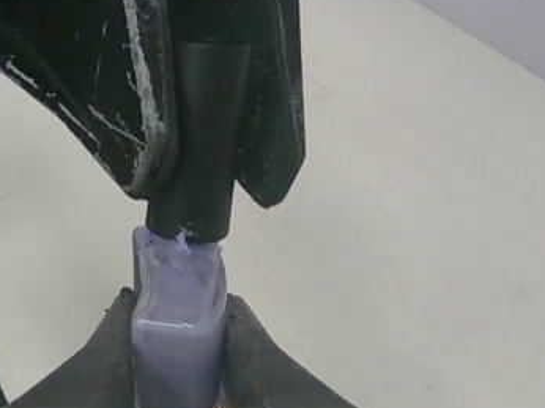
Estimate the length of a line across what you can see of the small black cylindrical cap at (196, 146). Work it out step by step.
Actual size ≈ 3.6 cm
Opposite edges: (186, 234), (209, 45)
Size in the image = √((209 − 186)² + (234 − 45)²) = 190 px
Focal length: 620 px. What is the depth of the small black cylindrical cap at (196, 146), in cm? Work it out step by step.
Depth = focal length × actual size / size in the image = 620 × 3.6 / 190 = 11.7 cm
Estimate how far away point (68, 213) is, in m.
0.643
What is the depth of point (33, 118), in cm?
74.1
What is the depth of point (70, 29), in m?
0.115
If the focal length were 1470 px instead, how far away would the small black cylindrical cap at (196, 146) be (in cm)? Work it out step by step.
Depth = focal length × actual size / size in the image = 1470 × 3.6 / 190 = 27.9 cm
